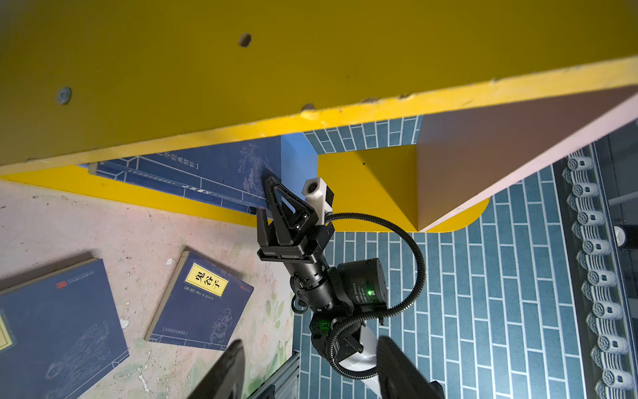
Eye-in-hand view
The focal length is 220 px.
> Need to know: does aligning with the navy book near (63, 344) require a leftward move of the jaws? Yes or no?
yes
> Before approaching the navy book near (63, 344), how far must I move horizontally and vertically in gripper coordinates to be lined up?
left: 25.4 centimetres and down: 12.4 centimetres
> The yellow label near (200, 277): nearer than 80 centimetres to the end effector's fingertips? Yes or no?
yes
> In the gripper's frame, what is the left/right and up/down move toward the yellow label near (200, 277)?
left: 19.0 centimetres and down: 17.8 centimetres
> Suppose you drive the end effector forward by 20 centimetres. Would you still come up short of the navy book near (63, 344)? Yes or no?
no
